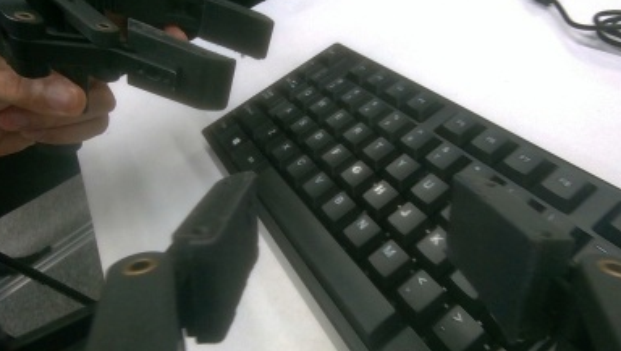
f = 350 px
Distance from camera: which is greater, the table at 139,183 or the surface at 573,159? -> The table at 139,183 is farther.
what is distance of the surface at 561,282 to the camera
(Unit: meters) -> Depth: 0.065 m.
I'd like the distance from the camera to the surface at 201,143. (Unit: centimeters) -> I'd estimate 27.4 cm.
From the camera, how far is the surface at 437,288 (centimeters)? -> It's roughly 13.6 cm from the lens.
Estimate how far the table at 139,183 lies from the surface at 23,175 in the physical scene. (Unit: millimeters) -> Close to 1188 mm.
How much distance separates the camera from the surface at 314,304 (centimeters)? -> About 16.8 cm from the camera.
